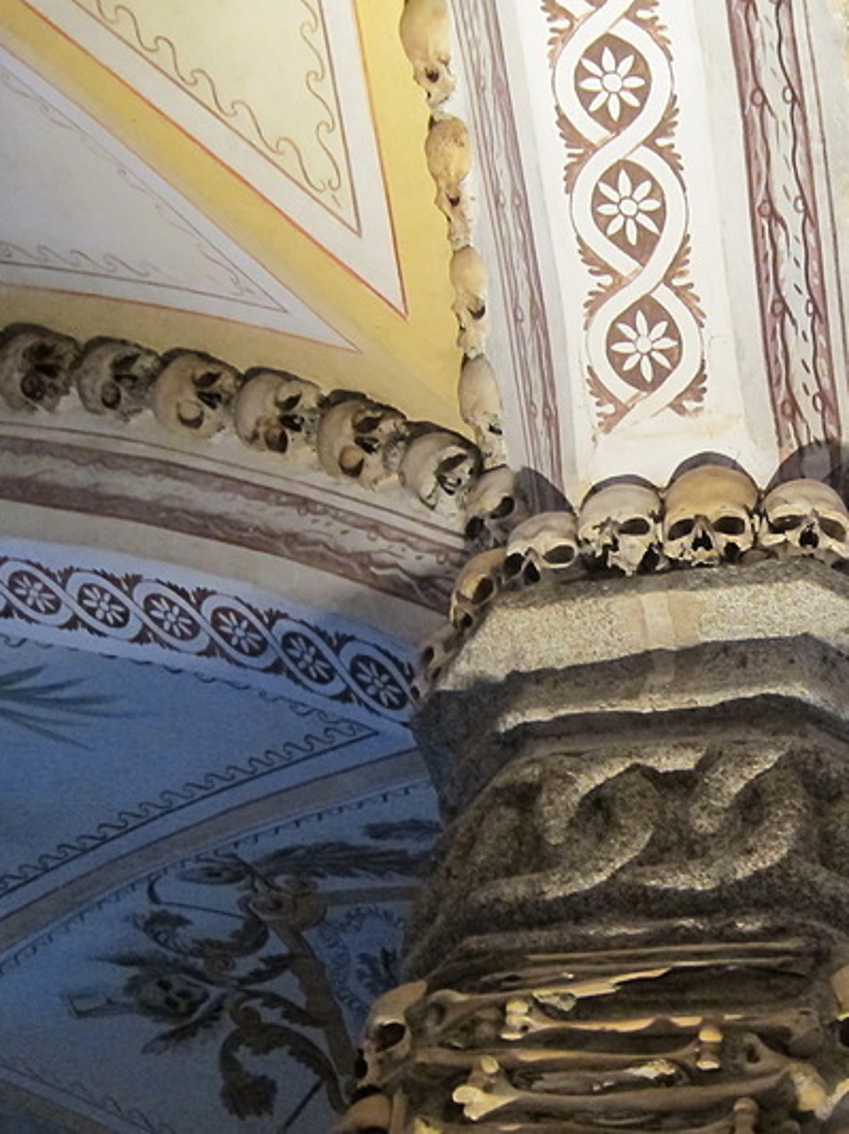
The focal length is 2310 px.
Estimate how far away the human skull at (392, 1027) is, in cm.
253.1
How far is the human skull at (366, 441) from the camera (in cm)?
365.4
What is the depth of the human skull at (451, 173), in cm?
332.6
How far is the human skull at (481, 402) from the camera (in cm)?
344.5
